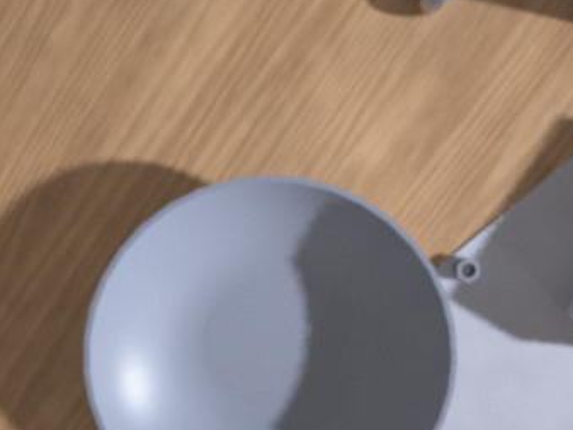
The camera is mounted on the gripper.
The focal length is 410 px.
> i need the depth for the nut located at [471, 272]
around 24.6 centimetres
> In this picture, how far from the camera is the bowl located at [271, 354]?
around 23.8 centimetres
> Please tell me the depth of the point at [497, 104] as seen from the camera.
around 25.2 centimetres
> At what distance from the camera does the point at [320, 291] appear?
around 24.0 centimetres
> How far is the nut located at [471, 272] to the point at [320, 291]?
around 9.0 centimetres
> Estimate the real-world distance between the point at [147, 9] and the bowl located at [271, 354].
around 20.9 centimetres
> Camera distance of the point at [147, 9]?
around 24.2 centimetres
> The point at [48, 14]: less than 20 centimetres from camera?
no
